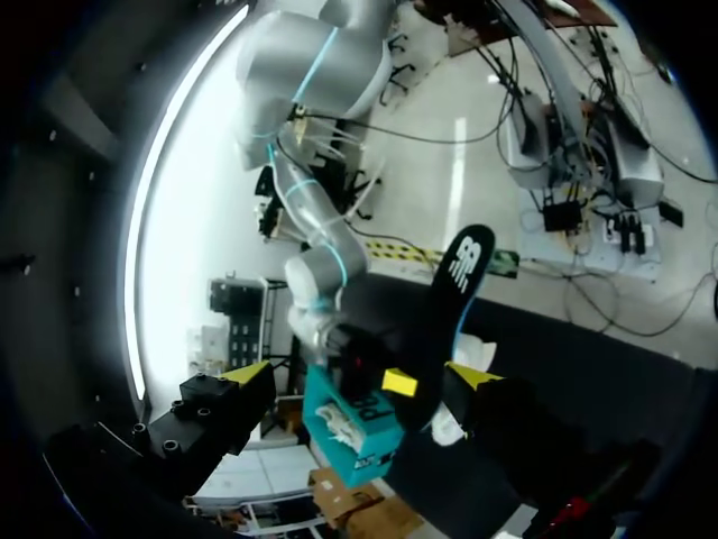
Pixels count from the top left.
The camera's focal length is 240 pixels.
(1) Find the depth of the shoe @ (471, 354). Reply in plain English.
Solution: The shoe @ (471, 354) has a depth from the camera of 40.6 cm.
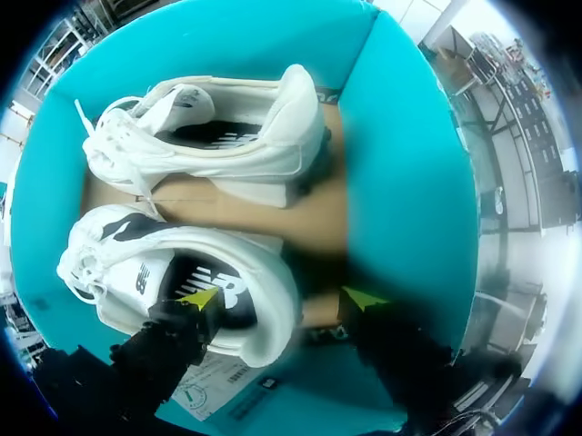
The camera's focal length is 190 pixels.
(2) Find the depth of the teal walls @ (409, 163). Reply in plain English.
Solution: The teal walls @ (409, 163) has a depth from the camera of 9.4 cm.
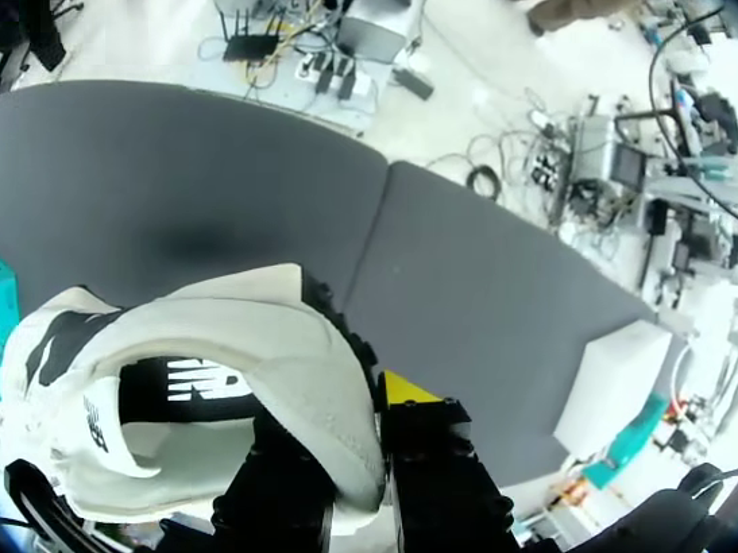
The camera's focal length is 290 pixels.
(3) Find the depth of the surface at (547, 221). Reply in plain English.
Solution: The surface at (547, 221) has a depth from the camera of 130.1 cm.
